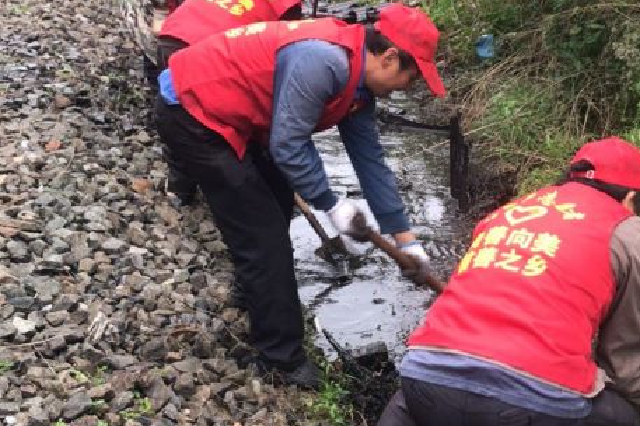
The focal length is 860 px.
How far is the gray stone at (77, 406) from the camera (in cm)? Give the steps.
Edge pixels: (61, 416), (91, 397)
Real size ≈ 12.1 cm
Size in the image = √((91 − 61)² + (416 − 397)²) = 36 px
Depth = focal length × real size ÷ size in the image = 860 × 12.1 ÷ 36 = 289.1 cm
